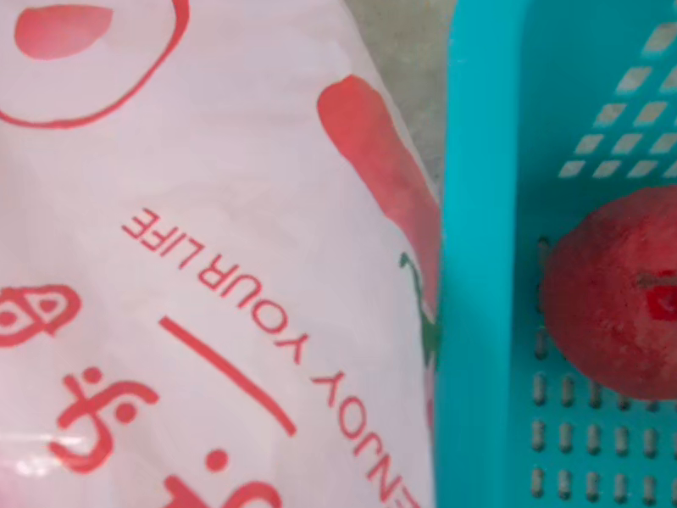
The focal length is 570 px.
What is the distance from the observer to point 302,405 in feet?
0.276

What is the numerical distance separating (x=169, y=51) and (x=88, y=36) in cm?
1.7

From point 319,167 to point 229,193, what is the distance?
0.019 m

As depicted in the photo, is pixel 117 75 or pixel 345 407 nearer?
pixel 345 407

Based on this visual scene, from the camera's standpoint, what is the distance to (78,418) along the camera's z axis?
7.0 cm

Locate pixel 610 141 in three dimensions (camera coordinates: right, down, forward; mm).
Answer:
(83, -31, 196)

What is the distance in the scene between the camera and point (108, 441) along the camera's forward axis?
0.229 feet

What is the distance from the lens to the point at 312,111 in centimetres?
12.4

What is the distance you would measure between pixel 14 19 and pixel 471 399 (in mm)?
120

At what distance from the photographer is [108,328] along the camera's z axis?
82mm

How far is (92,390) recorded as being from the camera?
0.074m

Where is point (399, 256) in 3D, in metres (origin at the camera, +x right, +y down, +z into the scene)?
(0.011, 0.001, 0.114)

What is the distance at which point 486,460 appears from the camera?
0.116m

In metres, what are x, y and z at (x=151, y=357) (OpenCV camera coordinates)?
(-0.028, 0.014, 0.081)

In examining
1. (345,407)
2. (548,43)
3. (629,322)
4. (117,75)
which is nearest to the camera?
(345,407)

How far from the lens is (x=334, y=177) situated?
0.115m

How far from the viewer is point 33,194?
96mm

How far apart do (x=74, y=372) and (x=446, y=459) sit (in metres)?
0.076

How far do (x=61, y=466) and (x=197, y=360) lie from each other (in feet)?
0.078

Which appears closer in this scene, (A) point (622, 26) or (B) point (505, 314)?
(B) point (505, 314)

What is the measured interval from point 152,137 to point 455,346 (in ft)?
0.237

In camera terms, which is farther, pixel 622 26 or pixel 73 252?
pixel 622 26

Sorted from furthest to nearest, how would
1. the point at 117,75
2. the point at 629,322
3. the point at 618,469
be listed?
the point at 618,469
the point at 629,322
the point at 117,75
